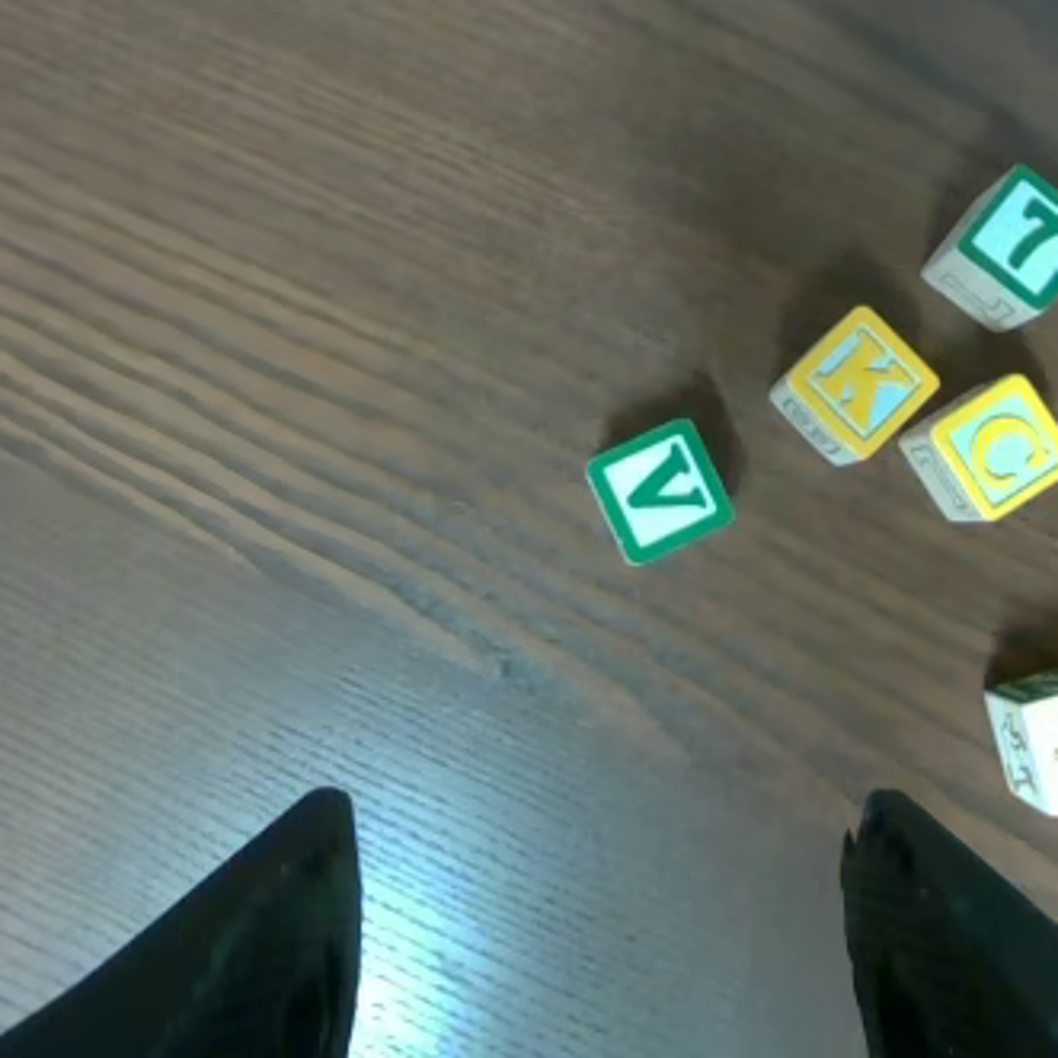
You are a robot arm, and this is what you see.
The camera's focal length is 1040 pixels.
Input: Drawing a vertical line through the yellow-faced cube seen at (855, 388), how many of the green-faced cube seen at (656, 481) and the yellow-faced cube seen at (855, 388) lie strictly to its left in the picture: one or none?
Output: One.
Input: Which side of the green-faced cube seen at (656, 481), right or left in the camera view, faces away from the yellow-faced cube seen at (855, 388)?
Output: Left.
